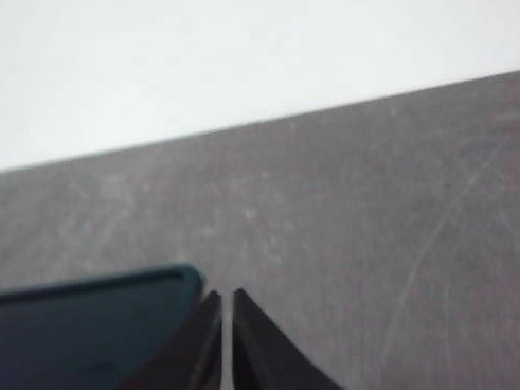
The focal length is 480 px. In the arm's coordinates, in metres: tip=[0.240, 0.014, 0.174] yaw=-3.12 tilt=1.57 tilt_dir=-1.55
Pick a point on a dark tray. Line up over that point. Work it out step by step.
Dark tray: pixel (36, 353)
Going straight down, the gripper lands: below the picture
Error right in the picture ≈ -0.183 m
Error up in the picture ≈ 0.190 m
Picture right, in the arm's axes = (cos(yaw), sin(yaw)) = (cos(-3.12), sin(-3.12)) = (-1.000, -0.022)
Picture up, in the arm's axes = (-sin(yaw), cos(yaw)) = (0.022, -1.000)
Move = error right * picture right + error up * picture up = -0.183 * (-1.000, -0.022) + 0.190 * (0.022, -1.000) = (0.187, -0.186) m
Target = tip + move = (0.240, 0.014) + (0.187, -0.186) = (0.427, -0.172) m
Length of the move = sqrt(0.187^2 + (-0.186)^2) = 0.264 m
Lined up before the move (within 0.02 m)? 0.264 >= 0.02, so no
